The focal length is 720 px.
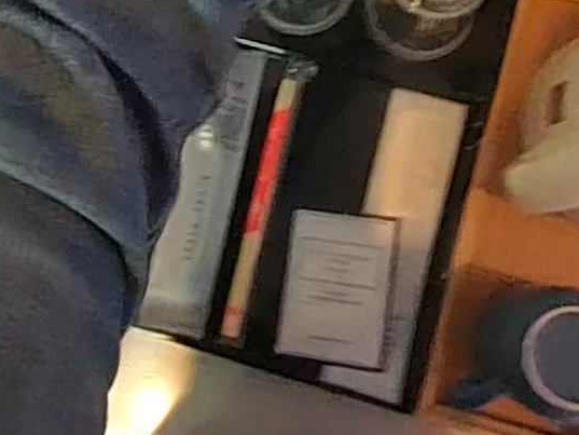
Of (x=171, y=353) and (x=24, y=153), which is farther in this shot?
(x=171, y=353)

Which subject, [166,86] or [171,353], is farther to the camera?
[171,353]

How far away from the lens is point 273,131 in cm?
52.9

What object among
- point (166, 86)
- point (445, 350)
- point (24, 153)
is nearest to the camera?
point (24, 153)

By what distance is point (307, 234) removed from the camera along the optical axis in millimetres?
524

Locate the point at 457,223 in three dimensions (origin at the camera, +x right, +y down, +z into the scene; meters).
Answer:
(0.118, 0.004, 0.521)

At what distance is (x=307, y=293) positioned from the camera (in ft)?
1.706

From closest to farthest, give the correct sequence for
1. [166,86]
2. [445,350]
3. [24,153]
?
[24,153], [166,86], [445,350]

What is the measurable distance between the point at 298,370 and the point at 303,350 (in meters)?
0.015

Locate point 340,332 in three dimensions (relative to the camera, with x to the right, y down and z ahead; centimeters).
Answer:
(3.4, 8.0, 51.7)

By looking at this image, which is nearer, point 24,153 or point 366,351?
point 24,153

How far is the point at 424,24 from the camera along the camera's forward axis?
499 millimetres

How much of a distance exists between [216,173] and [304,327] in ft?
0.416

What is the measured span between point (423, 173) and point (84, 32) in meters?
0.373

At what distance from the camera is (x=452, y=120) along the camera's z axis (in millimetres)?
522

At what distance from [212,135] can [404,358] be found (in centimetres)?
20.6

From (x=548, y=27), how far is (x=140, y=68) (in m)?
0.412

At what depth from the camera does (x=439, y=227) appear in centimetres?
52.1

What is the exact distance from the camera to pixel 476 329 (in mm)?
513

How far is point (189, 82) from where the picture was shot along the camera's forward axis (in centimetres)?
22.3

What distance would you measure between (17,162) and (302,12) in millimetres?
388

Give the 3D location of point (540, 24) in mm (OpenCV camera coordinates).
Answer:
(182, -141, 528)

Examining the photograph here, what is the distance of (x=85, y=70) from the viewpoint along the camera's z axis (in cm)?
17.8
